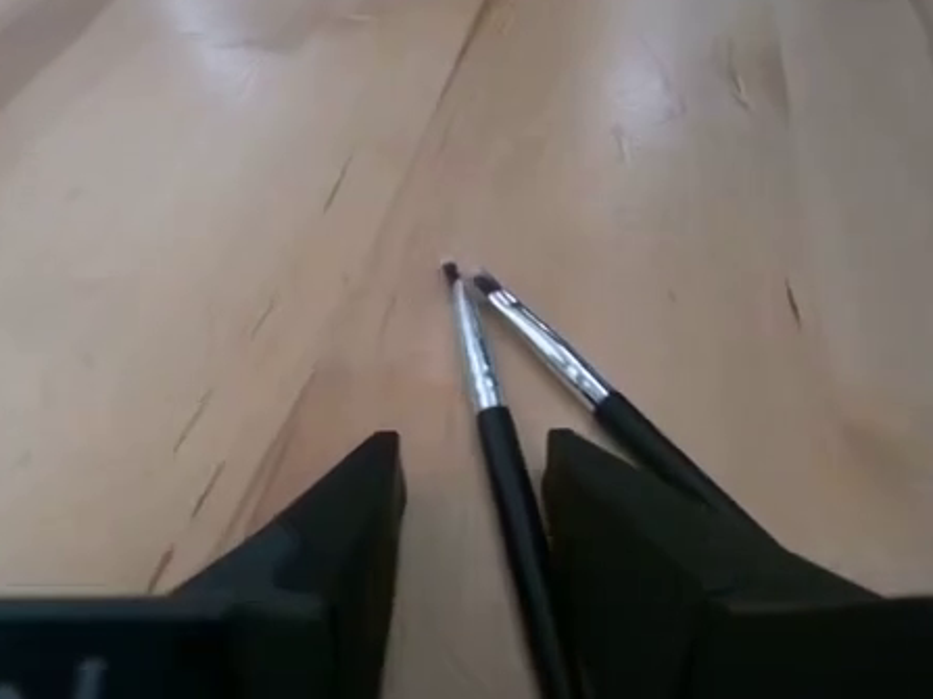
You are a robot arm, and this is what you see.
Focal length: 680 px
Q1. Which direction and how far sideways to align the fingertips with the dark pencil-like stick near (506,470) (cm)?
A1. 0.2 centimetres to the right

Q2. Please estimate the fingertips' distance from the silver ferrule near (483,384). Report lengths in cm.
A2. about 2.1 centimetres

